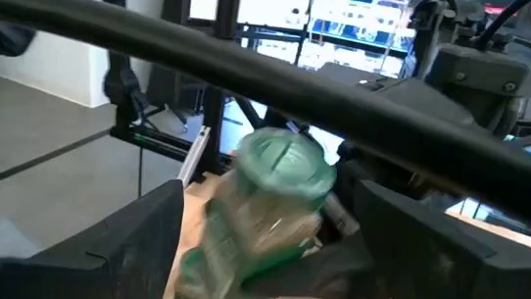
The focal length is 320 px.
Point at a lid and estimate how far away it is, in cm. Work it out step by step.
Pixel: (266, 162)
Edge pixels: (240, 147), (334, 179)
Size in the image = √((334 − 240)² + (179 − 147)²) = 99 px
Actual size ≈ 4.1 cm
Distance from the camera = focal length × actual size ÷ size in the image = 320 × 4.1 ÷ 99 = 13.3 cm
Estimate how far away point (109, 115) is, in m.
2.915
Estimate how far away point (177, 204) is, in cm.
9.8
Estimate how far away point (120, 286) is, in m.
0.064
